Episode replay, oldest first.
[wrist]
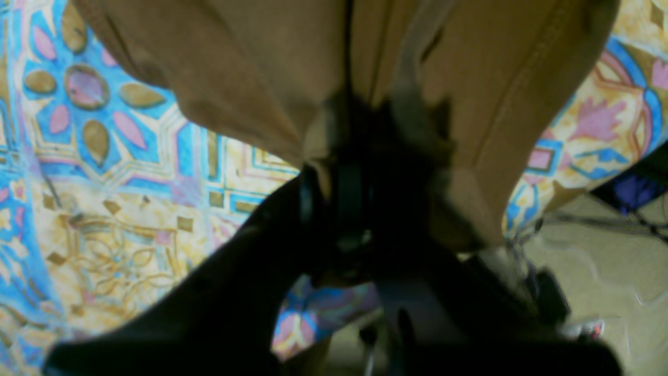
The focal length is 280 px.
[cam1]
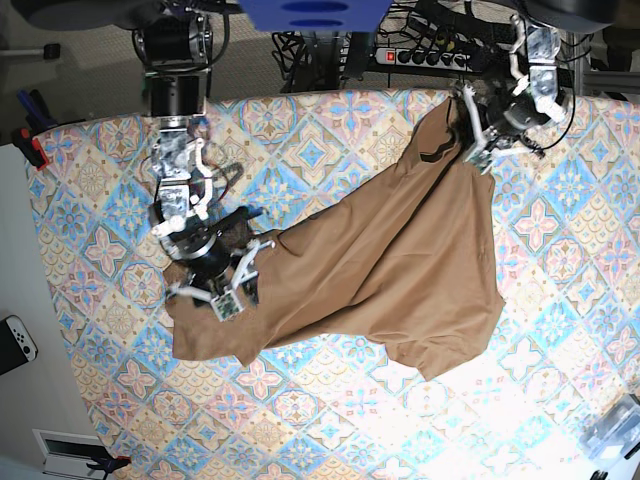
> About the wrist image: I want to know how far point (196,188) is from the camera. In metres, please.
0.116
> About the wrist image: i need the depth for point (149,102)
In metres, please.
0.105
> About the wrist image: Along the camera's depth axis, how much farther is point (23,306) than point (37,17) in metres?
0.056
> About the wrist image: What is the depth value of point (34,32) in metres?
0.099
